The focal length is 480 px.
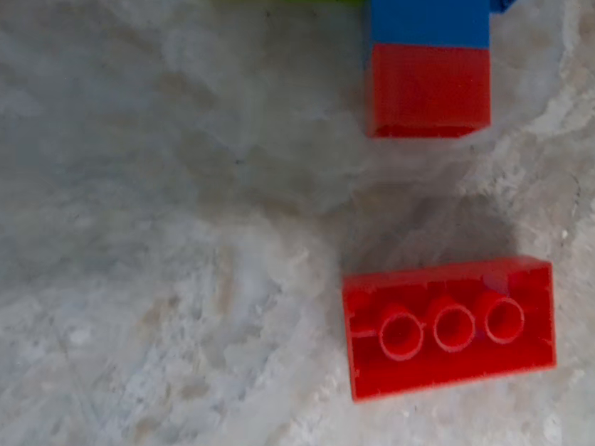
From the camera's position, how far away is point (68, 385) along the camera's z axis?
169 mm

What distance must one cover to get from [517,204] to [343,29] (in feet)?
0.26

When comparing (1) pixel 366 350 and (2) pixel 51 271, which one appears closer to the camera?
(1) pixel 366 350

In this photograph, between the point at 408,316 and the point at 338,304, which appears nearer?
the point at 408,316

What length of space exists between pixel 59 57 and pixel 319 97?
0.236 ft

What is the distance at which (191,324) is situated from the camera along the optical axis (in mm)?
165

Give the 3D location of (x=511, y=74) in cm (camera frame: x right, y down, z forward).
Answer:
(7.3, -4.8, 15.3)

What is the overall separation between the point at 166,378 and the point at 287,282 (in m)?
0.05

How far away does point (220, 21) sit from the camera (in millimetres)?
158

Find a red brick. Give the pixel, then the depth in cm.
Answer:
(450,329), 14.1 cm

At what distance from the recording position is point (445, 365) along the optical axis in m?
0.14

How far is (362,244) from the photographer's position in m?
0.16

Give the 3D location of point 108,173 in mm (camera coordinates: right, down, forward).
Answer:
(-52, -13, 164)

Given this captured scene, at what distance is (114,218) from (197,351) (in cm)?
4.5

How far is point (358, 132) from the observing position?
0.16 m

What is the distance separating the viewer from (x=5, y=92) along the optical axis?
0.540ft

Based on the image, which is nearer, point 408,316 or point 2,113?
point 408,316

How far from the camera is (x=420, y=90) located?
12.4 cm
